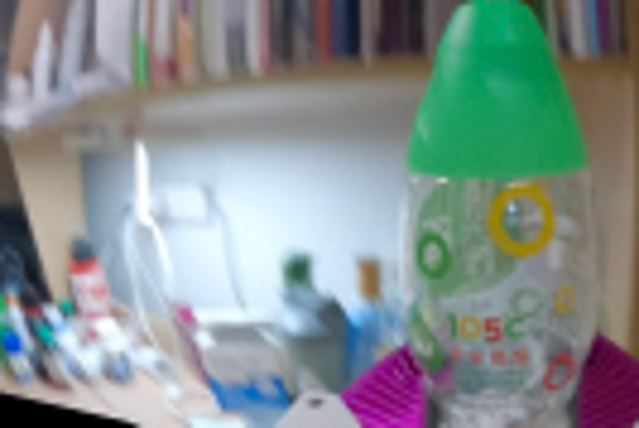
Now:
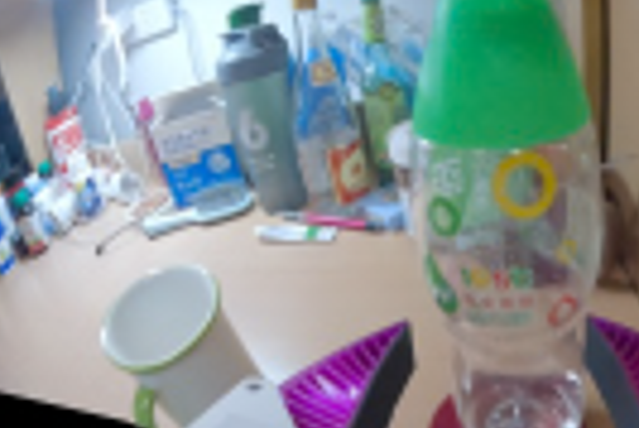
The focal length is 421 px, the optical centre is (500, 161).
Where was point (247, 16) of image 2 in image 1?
[301, 270]
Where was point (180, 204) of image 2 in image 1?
[224, 410]
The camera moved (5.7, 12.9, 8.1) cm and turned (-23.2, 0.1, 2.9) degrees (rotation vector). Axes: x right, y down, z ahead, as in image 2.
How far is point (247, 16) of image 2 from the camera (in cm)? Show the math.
In image 1: (301, 270)
Lens distortion: too large to triangulate
Estimated depth ≈ 44.1 cm
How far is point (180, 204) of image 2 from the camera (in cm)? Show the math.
In image 1: (224, 410)
Lens distortion: too large to triangulate
Estimated depth ≈ 46.0 cm
